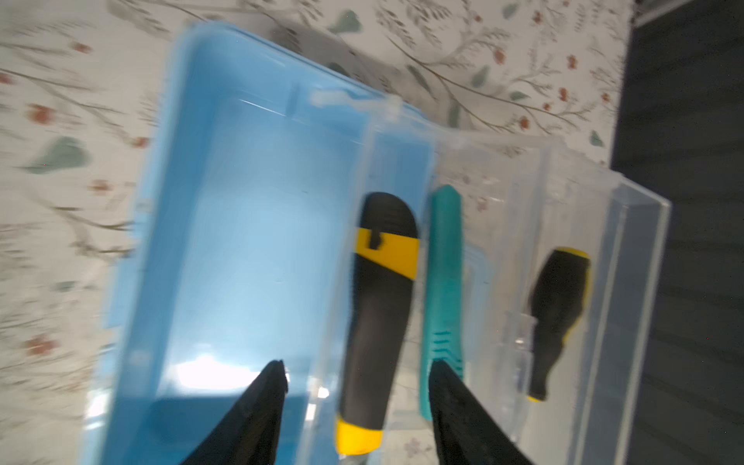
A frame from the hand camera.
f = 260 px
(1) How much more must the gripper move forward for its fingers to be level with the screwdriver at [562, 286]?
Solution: 53 millimeters.
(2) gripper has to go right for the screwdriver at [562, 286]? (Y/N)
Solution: Y.
